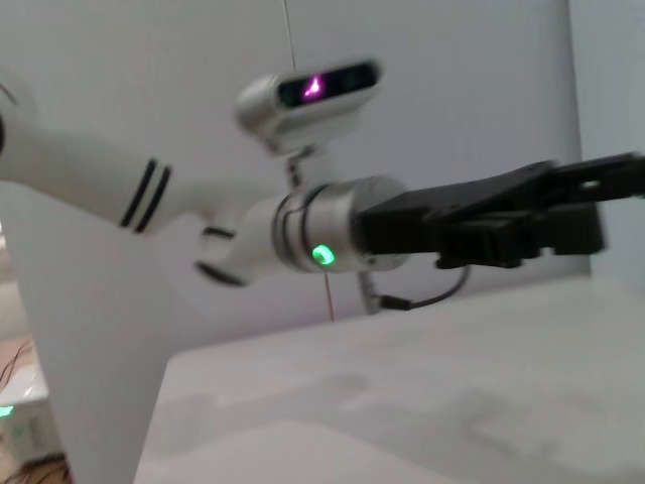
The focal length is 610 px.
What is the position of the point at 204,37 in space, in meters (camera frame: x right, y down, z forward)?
(-0.154, -0.253, 0.755)

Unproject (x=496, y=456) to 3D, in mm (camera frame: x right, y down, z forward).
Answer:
(128, 164, 473)

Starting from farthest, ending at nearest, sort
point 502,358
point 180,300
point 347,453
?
1. point 180,300
2. point 502,358
3. point 347,453

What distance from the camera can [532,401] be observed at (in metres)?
0.550

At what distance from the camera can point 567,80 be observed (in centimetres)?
83.3

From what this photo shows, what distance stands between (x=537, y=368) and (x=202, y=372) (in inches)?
15.01

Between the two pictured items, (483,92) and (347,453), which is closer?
(347,453)

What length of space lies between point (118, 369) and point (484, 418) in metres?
0.513

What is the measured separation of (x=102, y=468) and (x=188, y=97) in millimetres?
524

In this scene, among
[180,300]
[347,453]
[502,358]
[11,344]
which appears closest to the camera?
[347,453]

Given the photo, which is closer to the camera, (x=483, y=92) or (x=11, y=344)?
(x=483, y=92)

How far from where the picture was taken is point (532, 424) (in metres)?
0.511

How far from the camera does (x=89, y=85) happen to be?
0.748 meters

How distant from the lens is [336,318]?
0.856m

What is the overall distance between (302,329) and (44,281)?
1.113 ft

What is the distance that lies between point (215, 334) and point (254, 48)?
37.9cm

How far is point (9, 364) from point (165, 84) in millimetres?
2668

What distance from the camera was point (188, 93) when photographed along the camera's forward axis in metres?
0.765

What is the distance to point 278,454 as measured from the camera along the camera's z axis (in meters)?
0.527

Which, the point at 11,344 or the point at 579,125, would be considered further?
the point at 11,344

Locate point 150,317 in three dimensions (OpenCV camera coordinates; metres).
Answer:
(-0.239, 0.099, 0.819)

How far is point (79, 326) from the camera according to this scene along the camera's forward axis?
0.809m

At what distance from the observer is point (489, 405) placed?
1.824ft
